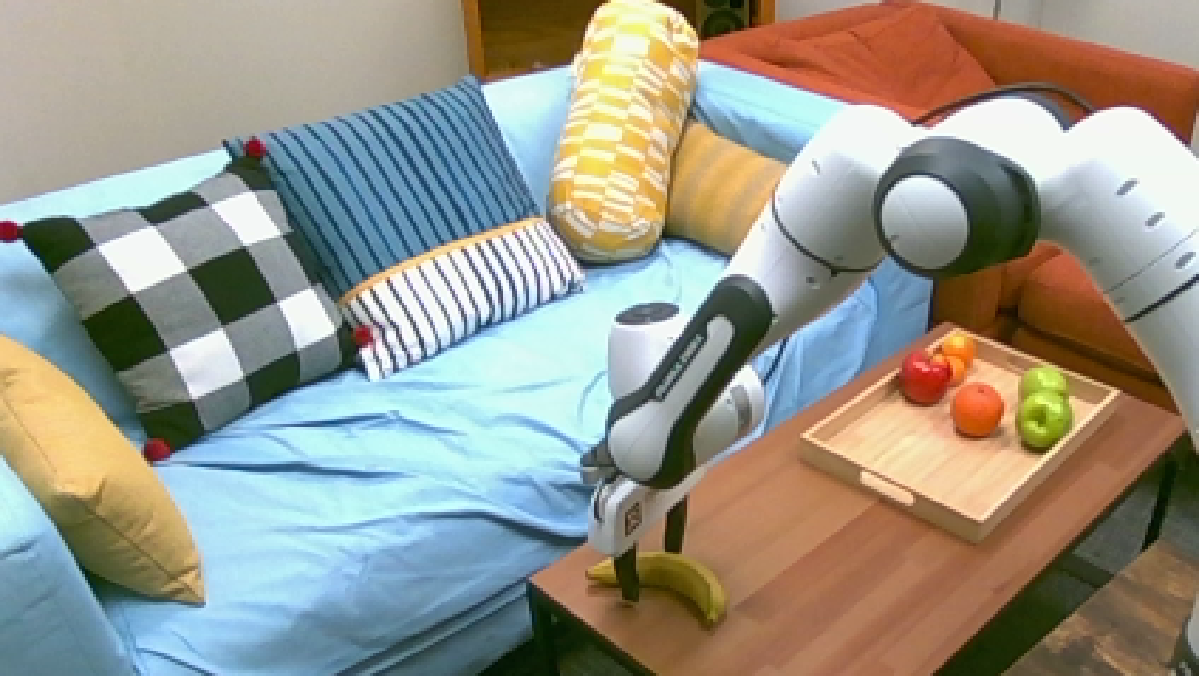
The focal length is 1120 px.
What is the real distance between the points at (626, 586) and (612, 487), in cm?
15.7
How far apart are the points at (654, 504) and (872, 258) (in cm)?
43.1
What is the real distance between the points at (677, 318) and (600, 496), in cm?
20.3
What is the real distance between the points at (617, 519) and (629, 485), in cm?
3.9
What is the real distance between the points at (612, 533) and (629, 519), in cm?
2.9
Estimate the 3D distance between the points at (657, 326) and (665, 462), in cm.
15.7
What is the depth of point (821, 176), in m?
0.917
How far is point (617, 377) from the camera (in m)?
1.167
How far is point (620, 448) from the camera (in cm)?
108.0
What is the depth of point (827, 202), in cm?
92.0
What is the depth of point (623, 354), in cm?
115.1
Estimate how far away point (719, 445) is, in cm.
110.7
